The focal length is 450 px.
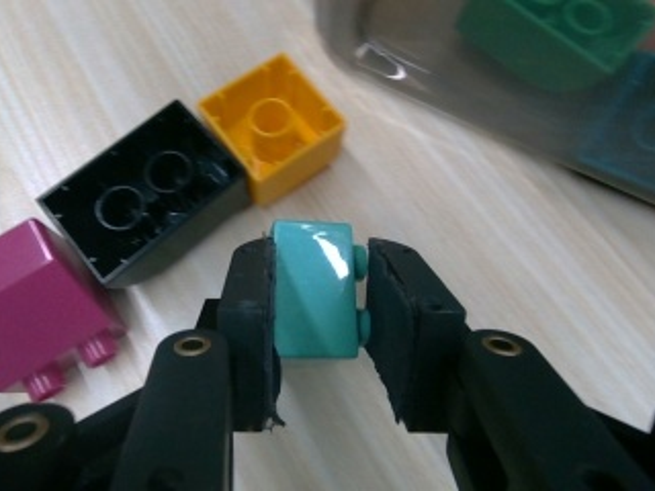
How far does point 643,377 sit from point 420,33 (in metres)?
0.133

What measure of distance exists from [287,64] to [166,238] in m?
0.063

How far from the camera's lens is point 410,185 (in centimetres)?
14.9

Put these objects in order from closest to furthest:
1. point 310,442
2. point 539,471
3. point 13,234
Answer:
point 539,471, point 13,234, point 310,442

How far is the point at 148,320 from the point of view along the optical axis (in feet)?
0.416

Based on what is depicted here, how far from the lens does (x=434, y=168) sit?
15.2 centimetres

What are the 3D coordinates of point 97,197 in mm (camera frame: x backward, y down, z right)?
(-115, -13, -63)

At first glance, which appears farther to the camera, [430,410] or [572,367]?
[572,367]

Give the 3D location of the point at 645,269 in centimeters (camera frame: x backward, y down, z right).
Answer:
(-14.8, 0.7, 9.9)

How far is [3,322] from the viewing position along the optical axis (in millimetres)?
98

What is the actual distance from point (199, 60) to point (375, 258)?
10.8 centimetres

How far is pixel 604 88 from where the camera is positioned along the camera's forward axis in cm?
13.9

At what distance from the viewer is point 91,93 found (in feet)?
0.489

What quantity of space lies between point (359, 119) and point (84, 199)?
0.302 ft

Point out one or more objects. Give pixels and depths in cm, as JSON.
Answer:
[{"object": "small teal brick", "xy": [310, 281], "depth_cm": 10.1}, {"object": "magenta brick", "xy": [15, 301], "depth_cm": 9.8}, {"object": "black brick", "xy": [142, 201], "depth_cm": 11.5}, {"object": "green brick", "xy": [555, 25], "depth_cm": 14.0}, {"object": "yellow brick", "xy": [273, 123], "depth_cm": 13.2}]

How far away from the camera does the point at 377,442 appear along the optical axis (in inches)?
4.86

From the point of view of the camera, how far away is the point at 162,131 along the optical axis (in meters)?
0.122
